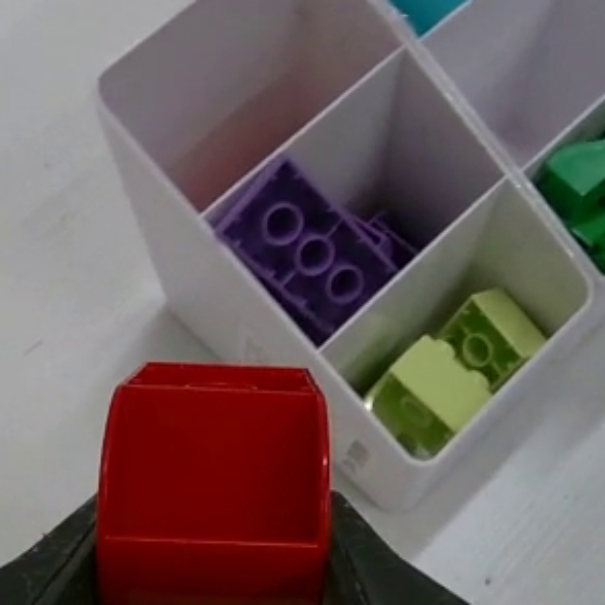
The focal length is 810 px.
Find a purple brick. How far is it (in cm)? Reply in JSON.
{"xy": [311, 254], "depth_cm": 26.4}
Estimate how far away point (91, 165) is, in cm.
39.1
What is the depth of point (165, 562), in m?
0.115
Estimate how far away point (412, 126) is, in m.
0.286
